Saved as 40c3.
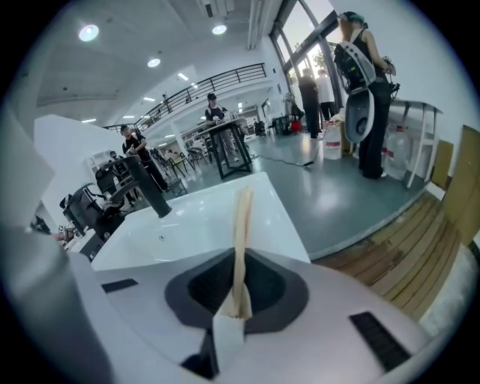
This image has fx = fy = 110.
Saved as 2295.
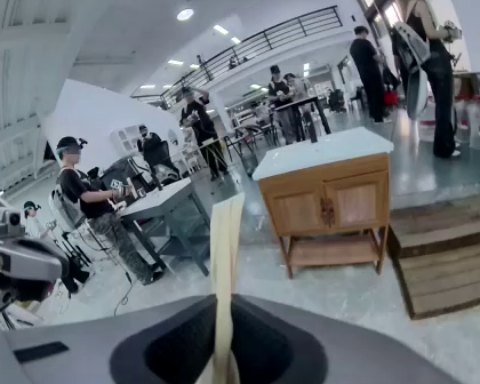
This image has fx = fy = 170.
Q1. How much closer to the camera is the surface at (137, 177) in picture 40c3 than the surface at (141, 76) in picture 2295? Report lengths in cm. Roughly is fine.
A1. 424 centimeters

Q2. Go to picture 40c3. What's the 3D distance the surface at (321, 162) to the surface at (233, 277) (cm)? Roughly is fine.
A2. around 167 centimeters

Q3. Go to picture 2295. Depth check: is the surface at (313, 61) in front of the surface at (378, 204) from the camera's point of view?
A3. no

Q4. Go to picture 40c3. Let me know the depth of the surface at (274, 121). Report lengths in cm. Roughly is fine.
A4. around 398 centimeters

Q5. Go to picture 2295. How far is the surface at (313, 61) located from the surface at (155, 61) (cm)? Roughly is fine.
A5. around 491 centimeters

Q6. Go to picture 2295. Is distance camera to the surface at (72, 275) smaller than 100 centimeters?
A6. no

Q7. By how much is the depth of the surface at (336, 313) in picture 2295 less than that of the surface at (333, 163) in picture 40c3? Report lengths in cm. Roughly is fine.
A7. 41 centimeters

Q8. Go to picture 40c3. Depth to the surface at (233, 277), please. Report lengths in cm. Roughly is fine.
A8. around 10 centimeters

